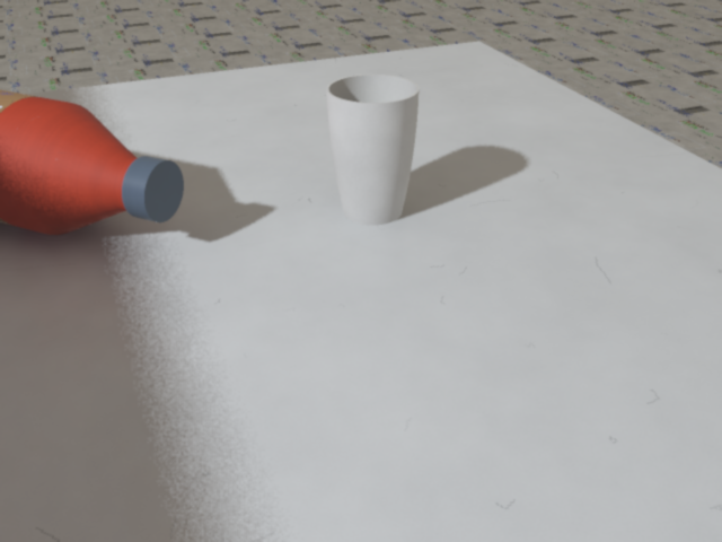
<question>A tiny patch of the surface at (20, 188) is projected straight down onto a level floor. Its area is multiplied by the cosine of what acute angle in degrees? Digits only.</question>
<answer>84</answer>
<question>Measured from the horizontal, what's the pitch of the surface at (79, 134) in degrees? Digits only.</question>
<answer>28</answer>
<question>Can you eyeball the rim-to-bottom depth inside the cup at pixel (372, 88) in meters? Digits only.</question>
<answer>0.063</answer>
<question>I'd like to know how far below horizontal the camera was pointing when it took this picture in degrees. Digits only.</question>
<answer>30</answer>
